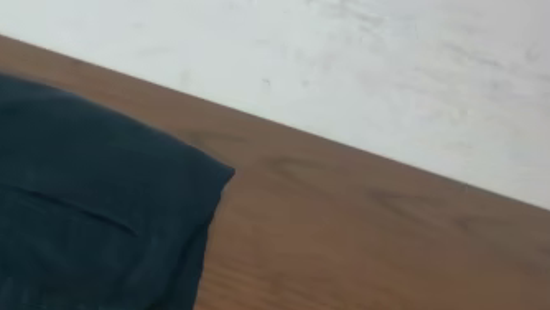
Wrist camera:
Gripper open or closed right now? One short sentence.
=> I can't tell, since no gripper fingers are visible in the frame.
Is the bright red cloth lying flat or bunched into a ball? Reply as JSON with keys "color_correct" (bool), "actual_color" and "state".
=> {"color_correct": false, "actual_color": "dark navy/teal", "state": "lying mostly flat"}
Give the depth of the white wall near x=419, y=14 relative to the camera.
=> 566mm.
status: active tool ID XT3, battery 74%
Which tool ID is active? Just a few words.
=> Tool ID XT3
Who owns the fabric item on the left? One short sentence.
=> The photo can't tell me who owns it.
